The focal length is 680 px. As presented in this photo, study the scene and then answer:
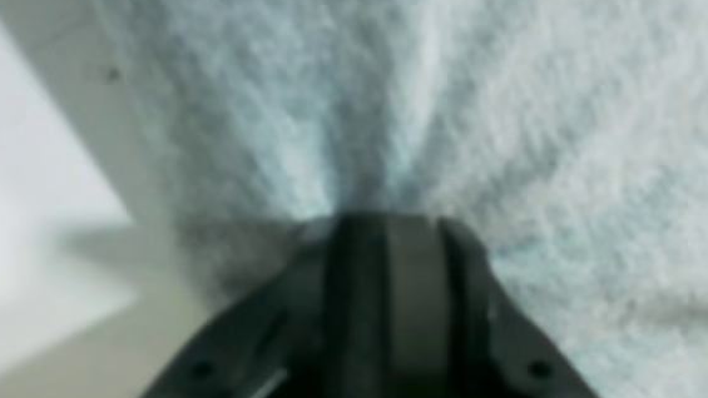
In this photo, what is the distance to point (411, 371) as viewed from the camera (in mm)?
86

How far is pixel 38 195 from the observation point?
0.107 metres

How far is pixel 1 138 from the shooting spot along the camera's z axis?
10.6 centimetres

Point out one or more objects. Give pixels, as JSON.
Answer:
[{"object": "t-shirt", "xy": [569, 94]}]

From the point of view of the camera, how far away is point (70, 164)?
0.359 feet

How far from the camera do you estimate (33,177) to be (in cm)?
10.7
